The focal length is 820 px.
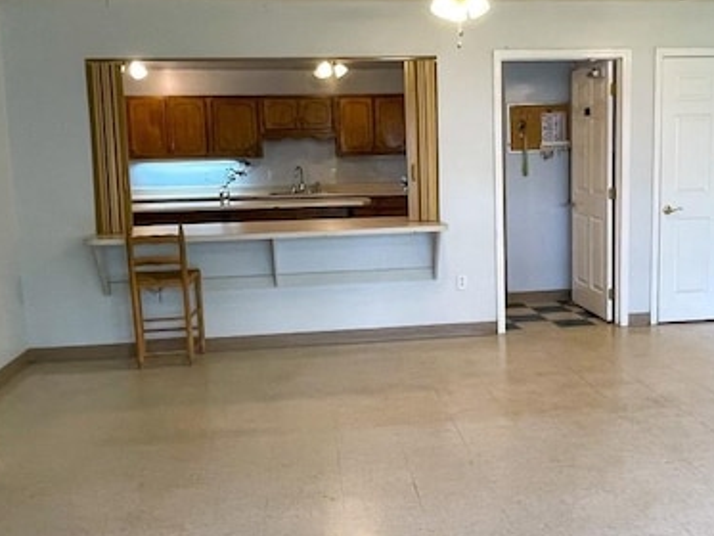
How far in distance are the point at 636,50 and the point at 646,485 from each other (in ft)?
12.3

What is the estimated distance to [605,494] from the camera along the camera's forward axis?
324 cm

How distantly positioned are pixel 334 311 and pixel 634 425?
8.66 ft

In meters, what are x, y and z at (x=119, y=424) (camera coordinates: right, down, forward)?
(-1.25, 0.83, 4.50)

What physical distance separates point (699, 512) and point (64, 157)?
4603 mm

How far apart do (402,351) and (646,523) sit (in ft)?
9.63

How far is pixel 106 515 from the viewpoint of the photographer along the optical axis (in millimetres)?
3343

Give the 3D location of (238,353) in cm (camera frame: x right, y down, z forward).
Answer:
(-83, 61, 595)

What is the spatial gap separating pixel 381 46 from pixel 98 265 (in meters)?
2.49

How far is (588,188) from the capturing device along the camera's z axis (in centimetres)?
671

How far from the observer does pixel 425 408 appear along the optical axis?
176 inches

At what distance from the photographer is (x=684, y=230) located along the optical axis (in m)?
6.15

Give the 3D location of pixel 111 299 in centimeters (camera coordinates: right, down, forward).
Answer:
(-170, 22, 595)

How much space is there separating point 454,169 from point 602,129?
51.5 inches

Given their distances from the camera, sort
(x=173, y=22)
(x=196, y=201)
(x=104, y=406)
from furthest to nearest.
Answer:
(x=196, y=201) > (x=173, y=22) > (x=104, y=406)

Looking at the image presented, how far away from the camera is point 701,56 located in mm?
5973

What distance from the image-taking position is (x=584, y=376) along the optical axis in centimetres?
495

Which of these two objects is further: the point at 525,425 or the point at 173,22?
the point at 173,22

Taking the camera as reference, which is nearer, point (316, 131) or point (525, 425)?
point (525, 425)

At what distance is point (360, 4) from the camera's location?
5771mm

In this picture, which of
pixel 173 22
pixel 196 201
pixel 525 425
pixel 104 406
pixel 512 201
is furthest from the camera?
pixel 196 201

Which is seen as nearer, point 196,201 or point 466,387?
point 466,387

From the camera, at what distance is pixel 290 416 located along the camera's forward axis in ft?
14.6
